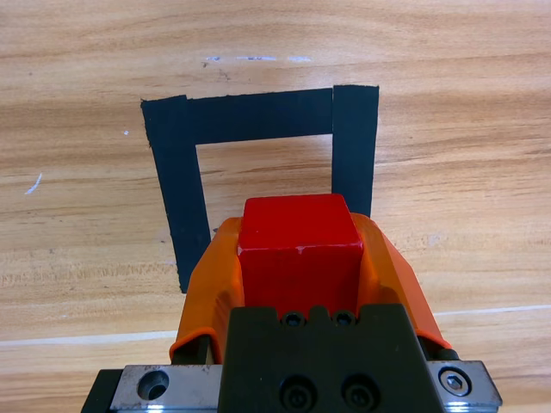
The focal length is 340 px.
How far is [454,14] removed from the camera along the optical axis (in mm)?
134

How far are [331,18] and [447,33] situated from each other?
4.8cm

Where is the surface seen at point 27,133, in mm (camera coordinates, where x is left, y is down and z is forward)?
(110, -34, 149)

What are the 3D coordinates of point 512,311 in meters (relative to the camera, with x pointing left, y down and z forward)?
(-0.143, 0.062, 0.202)

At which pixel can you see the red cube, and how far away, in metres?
(299, 245), 0.106 metres

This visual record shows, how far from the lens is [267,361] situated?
6.7cm

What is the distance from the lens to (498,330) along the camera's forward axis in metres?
0.208

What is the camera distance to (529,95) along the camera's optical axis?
148mm

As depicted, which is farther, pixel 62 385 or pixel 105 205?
pixel 62 385

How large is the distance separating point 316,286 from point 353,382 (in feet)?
0.158

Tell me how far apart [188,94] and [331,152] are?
0.069 metres

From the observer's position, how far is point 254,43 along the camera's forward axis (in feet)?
0.448

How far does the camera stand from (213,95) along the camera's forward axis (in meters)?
0.145

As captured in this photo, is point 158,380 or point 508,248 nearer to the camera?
point 158,380

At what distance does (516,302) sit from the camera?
0.651 feet

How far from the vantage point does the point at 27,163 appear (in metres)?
0.155

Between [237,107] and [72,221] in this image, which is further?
[72,221]

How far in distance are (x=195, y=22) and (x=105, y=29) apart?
3.6 centimetres
